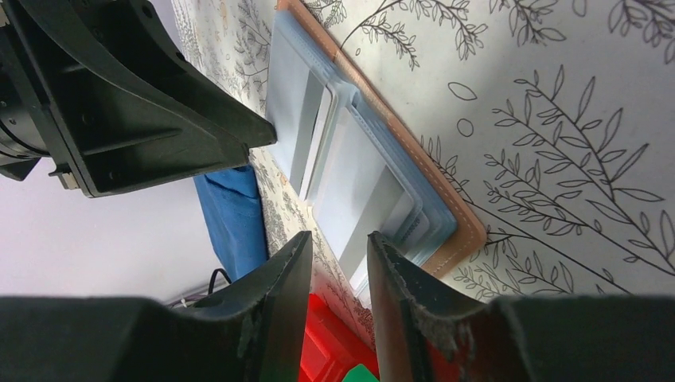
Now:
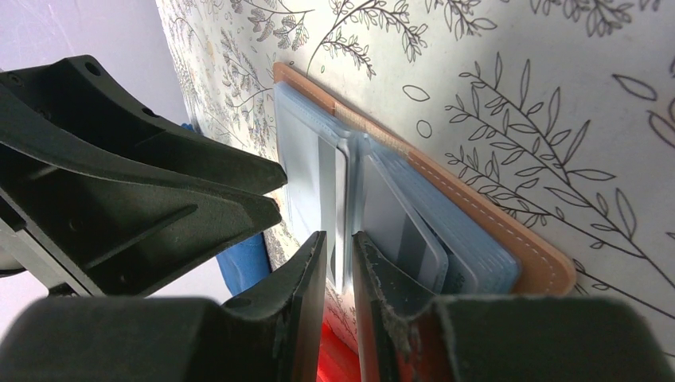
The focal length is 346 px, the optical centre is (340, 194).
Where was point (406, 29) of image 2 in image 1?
[462, 26]
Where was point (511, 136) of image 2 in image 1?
[560, 147]
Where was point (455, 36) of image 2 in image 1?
[517, 41]
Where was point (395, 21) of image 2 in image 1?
[451, 16]
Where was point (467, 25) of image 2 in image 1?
[533, 32]
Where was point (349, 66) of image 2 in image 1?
[390, 53]
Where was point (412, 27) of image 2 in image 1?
[470, 25]
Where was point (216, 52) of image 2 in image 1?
[230, 15]
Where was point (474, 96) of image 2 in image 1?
[527, 104]
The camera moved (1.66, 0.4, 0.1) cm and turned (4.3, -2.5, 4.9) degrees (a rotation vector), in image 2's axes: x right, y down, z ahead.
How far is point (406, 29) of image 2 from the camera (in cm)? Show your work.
Match in image 1: (462, 26)
Lens distortion: small
Corrected for the turn = (462, 26) rotated by (-4.3, 2.5, -4.9) degrees = (461, 45)
Parallax in x = 461 − 406 = 55 px
Pixels from centre = 461 − 340 = 121 px
Depth = (focal length × move right − pixels from centre × move ahead) / parallax = (346 × 1.66 − 121 × 0.1) / 55 = (574.36 − 12.1) / 55 = 562.26 / 55 = 10.2 cm
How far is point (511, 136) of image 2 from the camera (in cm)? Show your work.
Match in image 1: (560, 147)
Lens distortion: small
Corrected for the turn = (560, 147) rotated by (-4.3, 2.5, -4.9) degrees = (576, 153)
Parallax in x = 576 − 511 = 65 px
Pixels from centre = 576 − 340 = 236 px
Depth = (focal length × move right − pixels from centre × move ahead) / parallax = (346 × 1.66 − 236 × 0.1) / 65 = (574.36 − 23.6) / 65 = 550.76 / 65 = 8.5 cm
